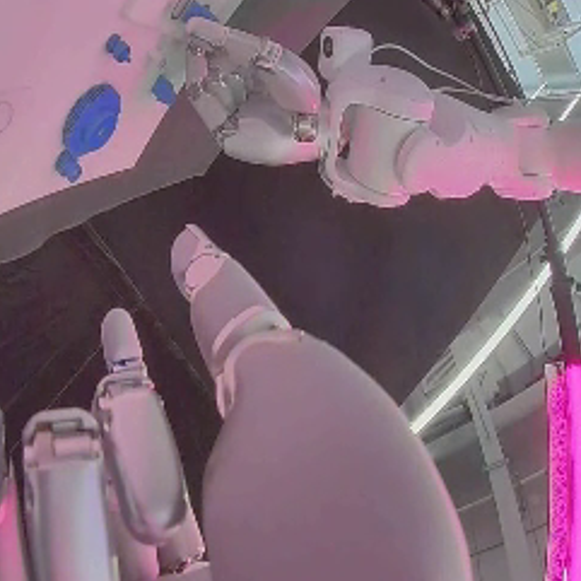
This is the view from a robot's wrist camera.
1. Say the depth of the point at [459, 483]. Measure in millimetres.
~2388 millimetres
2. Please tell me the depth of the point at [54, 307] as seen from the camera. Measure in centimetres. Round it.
~72 centimetres
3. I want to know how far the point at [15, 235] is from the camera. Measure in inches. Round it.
~10 inches
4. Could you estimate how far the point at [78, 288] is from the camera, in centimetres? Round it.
~81 centimetres
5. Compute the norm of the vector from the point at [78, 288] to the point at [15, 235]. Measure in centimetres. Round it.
~63 centimetres
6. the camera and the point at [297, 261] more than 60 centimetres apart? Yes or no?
yes
